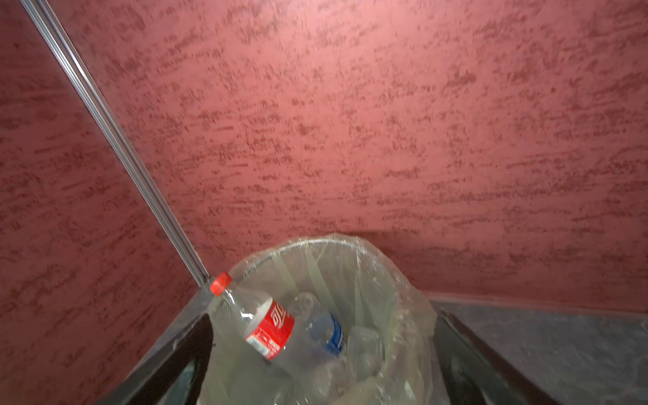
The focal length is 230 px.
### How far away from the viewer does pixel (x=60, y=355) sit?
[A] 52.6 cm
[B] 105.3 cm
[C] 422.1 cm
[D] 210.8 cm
[A] 52.6 cm

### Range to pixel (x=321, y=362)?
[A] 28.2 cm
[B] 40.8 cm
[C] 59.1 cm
[B] 40.8 cm

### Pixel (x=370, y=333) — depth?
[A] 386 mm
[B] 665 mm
[A] 386 mm

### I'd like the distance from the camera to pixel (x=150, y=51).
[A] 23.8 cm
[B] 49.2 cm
[B] 49.2 cm

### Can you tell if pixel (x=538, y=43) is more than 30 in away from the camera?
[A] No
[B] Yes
[A] No

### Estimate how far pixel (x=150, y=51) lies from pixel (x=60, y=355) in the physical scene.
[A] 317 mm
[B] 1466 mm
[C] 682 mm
[C] 682 mm

